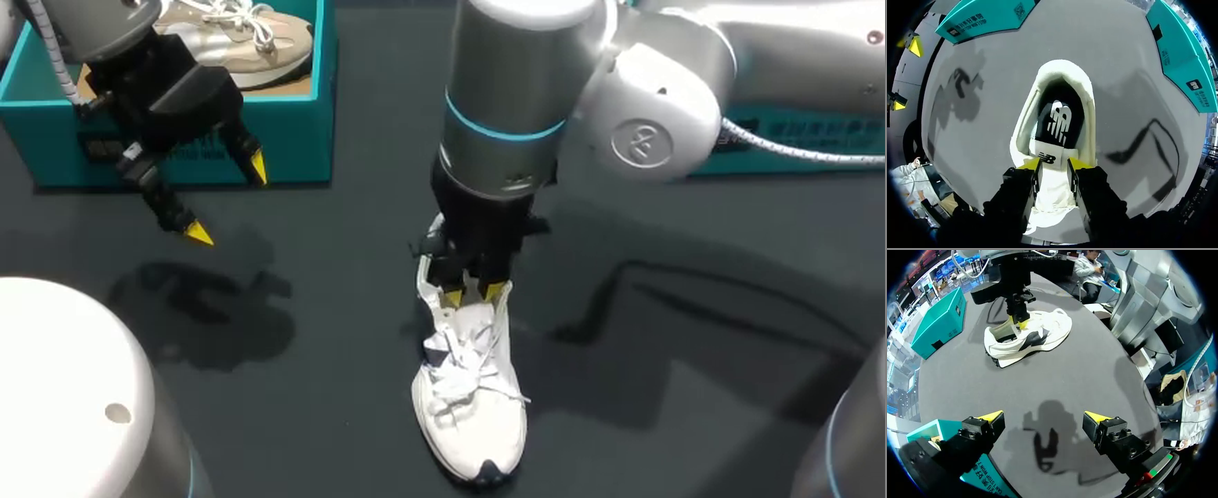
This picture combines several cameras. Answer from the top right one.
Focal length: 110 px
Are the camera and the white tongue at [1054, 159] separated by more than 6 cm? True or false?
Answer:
True.
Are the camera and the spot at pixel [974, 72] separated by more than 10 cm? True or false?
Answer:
True.
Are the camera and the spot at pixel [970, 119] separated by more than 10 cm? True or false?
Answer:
True.
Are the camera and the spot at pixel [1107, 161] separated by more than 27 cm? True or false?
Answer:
False.
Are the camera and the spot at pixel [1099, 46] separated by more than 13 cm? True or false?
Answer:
True.
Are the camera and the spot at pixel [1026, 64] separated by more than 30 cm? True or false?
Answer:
False.
